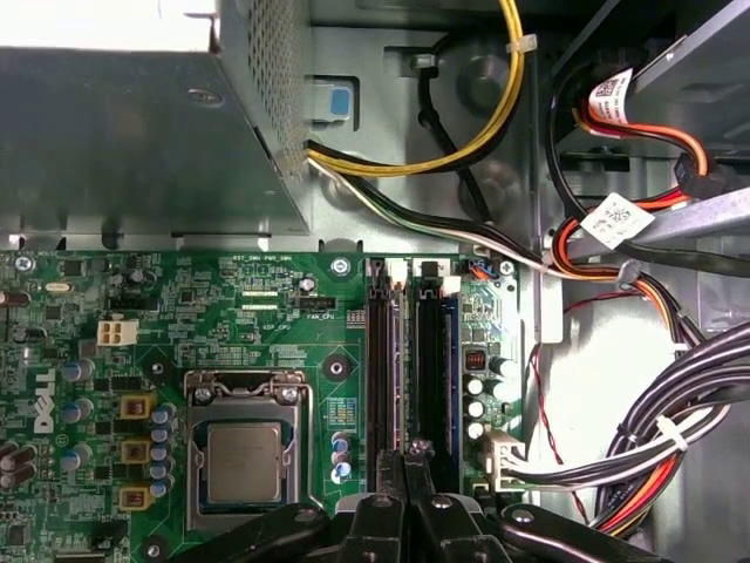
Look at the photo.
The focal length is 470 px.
- To correct an aim that landed on the square silver processor when the white tag located at [618, 219] was the target, which way in the image should it move, right or left?
- right
- If the square silver processor tows the white tag located at [618, 219] behind it, which way is the pair heading in the image, left or right?
- left
- Should the operator aim the camera further right or left to frame the green motherboard located at [183, 389] in the middle?
- left
- If this photo were rotated 180 degrees, which side would the green motherboard located at [183, 389] be on, right or left?
- right
